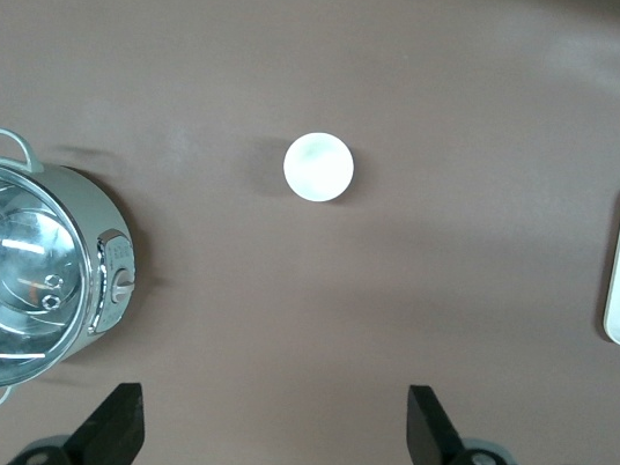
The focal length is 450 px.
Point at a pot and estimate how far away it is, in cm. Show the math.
Location: (34, 258)
Opposite edges: (32, 149), (32, 377)
Size in the image = 377 - 149 = 228 px
Actual size ≈ 24.6 cm
Distance from the camera = focal length · actual size / size in the image = 450 · 24.6 / 228 = 48.6 cm
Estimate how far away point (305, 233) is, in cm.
59.6
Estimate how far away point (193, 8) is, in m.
0.565
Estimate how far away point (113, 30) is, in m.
0.568
